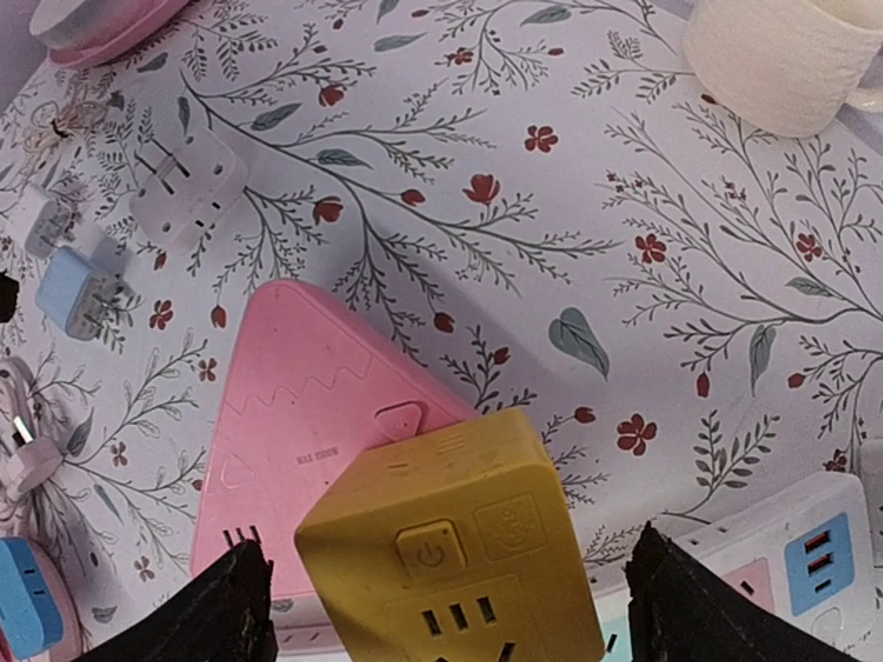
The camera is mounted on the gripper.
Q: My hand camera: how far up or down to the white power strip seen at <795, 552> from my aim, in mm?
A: 45 millimeters down.
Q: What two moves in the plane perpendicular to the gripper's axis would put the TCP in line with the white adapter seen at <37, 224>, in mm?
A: 264 millimeters left, then 54 millimeters up.
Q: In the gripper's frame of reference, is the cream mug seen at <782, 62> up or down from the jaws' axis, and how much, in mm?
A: 132 millimeters up.
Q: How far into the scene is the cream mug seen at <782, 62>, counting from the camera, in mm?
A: ~152 millimeters.
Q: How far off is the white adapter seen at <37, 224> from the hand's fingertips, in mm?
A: ~317 millimeters.
